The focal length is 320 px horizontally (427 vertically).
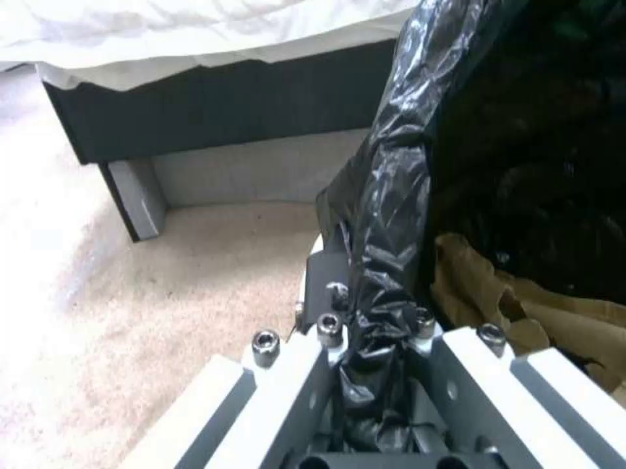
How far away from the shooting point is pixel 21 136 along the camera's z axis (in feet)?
4.606

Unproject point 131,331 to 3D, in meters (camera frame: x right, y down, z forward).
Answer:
(-0.336, 0.126, 0.584)

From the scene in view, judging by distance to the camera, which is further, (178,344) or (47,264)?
(47,264)

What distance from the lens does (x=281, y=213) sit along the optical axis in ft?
2.506

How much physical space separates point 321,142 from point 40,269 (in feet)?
2.311

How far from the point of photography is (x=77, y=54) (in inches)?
18.11

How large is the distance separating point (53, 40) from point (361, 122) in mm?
500

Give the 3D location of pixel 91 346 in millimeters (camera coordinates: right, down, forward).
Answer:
(-404, 143, 573)

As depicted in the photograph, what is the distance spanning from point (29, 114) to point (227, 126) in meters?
1.669

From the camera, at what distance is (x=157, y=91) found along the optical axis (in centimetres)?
57.1

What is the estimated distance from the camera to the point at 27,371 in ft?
1.818

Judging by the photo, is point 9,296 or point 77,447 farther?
point 9,296

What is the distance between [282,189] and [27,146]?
4.142 ft

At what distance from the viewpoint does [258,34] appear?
50.2 centimetres

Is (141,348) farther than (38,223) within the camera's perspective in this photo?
No

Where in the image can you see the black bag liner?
[385, 260]

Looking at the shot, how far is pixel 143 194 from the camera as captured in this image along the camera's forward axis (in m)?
0.715

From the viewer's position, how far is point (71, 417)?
48.5cm
